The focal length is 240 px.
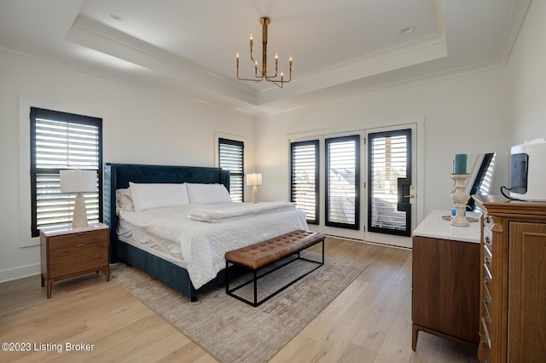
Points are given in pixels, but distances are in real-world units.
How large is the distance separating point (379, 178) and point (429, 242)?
273cm

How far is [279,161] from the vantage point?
5.68 metres

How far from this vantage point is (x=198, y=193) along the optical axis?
4281 mm

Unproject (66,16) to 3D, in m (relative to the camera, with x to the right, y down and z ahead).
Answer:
(-2.04, -1.63, 2.41)

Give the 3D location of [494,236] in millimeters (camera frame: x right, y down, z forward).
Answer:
(990, 246, 1091)

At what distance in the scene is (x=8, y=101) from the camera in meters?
2.91

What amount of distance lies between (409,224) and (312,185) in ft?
6.35

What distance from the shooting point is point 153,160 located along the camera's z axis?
4.21 meters

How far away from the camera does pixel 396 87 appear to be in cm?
406

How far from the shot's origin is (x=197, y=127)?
16.0 feet

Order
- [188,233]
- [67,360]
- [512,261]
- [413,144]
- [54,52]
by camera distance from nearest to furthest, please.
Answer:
[512,261] → [67,360] → [188,233] → [54,52] → [413,144]

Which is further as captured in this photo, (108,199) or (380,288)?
(108,199)

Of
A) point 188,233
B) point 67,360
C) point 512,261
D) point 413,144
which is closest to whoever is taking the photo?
point 512,261

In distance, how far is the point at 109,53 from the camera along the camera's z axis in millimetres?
3078

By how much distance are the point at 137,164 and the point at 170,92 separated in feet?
4.80

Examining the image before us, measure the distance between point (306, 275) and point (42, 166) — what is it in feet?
11.9

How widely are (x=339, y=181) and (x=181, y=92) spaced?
11.1ft

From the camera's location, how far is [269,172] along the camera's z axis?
586 centimetres

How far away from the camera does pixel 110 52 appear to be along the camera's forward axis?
3086 mm

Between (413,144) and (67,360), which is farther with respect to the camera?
(413,144)

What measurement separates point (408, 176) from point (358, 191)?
2.81ft

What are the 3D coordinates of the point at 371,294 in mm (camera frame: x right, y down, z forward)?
(1046, 1200, 2590)

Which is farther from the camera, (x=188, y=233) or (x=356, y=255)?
(x=356, y=255)
